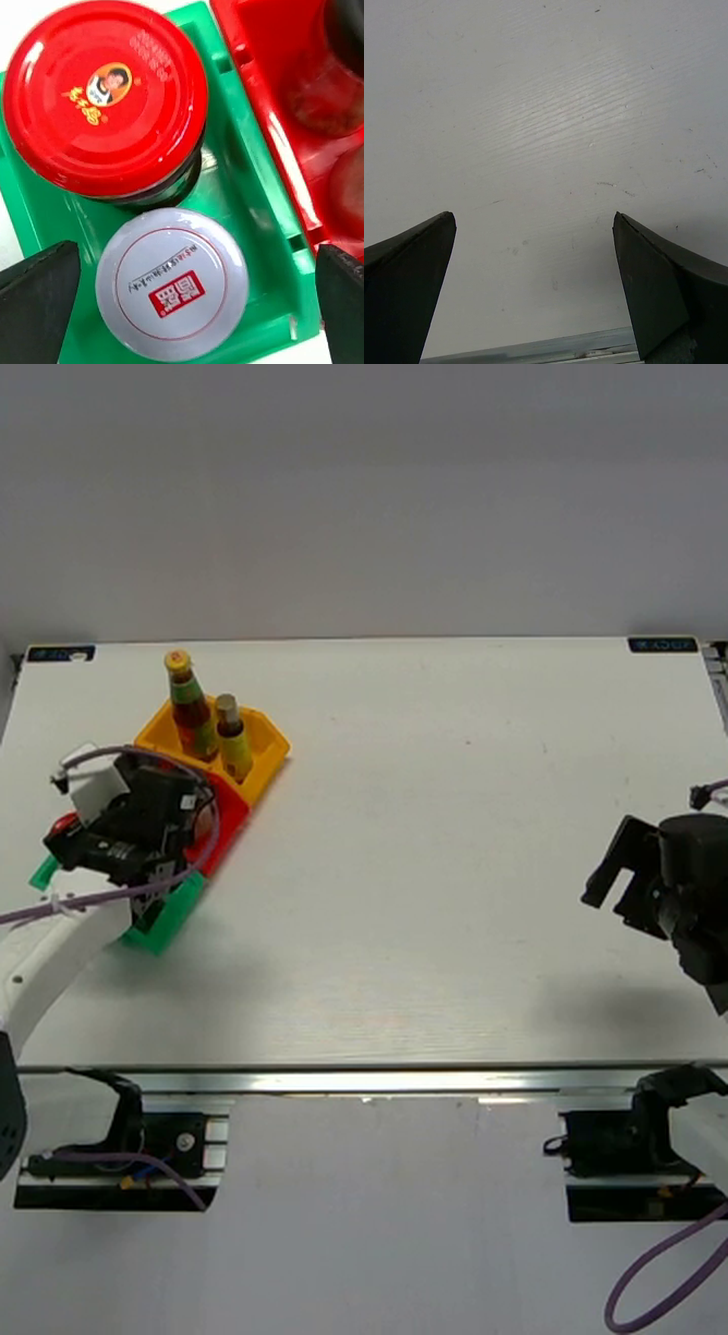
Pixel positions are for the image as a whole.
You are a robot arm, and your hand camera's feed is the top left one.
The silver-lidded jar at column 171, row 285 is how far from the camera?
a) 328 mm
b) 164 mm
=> b
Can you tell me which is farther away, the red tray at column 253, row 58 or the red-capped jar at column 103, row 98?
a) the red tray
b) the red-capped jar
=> a
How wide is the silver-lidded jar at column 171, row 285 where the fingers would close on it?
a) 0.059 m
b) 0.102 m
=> a
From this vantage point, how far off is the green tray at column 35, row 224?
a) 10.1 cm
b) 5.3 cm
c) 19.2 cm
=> c
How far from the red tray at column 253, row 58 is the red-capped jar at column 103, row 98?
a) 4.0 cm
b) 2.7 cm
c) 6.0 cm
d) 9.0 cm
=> d
